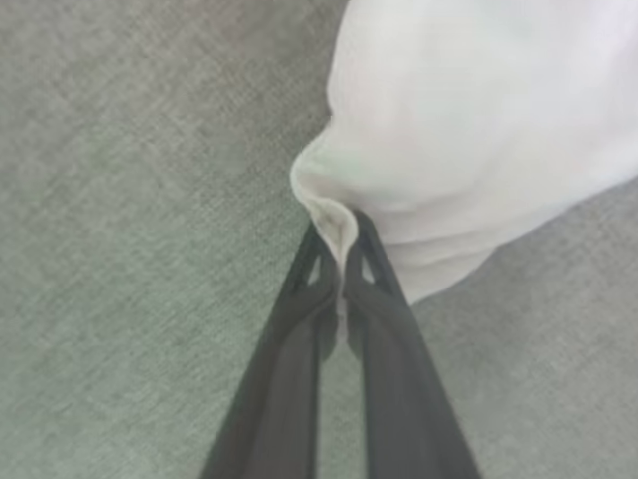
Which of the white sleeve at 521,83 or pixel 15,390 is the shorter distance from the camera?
white sleeve at 521,83
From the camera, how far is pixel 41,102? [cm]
10.0
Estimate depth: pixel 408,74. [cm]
9.0
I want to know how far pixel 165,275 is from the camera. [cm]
11.2
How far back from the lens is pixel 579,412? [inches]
5.0
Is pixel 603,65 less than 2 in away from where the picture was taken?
No
